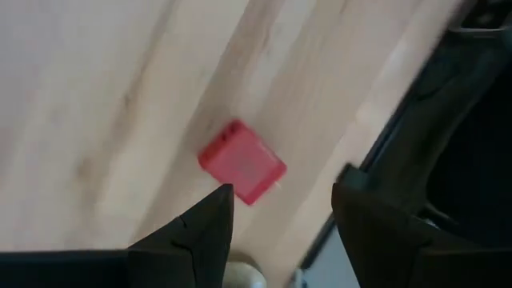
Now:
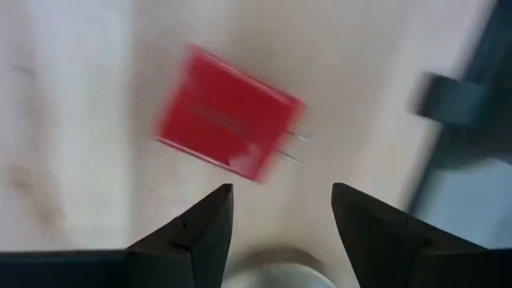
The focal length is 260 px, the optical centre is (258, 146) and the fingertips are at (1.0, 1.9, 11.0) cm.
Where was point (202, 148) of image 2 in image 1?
[222, 177]
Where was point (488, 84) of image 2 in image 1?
[370, 174]
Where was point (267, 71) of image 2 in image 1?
[273, 139]
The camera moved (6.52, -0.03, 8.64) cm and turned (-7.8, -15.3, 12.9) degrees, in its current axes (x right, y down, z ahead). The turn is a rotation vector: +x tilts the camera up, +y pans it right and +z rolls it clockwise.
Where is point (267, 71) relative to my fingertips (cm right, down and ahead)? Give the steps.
In image 1: (273, 139)
Lens distortion: small
Without the rotation = (273, 139) rotated by (7.8, 15.3, -12.9) degrees = (339, 90)
Parallax in x = 339 − 267 = 72 px
Pixels from centre = 339 − 258 = 81 px
Depth = (focal length × move right − pixels from centre × move ahead) ÷ parallax = (260 × 6.52 − 81 × 8.64) ÷ 72 = (1695.2 − 699.84) ÷ 72 = 995.36 ÷ 72 = 13.8 cm
Right of the camera = (x − centre x) × depth ÷ focal length = (267 − 258) × 13.8 ÷ 260 = 0.5 cm
Down from the camera = (y − centre y) × depth ÷ focal length = (71 − 146) × 13.8 ÷ 260 = -4.0 cm
Offset = (right, down, depth) − fingertips = (0.5, -4.0, 13.8) − (1.0, 1.9, 11.0) = (-0.5, -5.9, 2.8) cm
Between the fingers? no
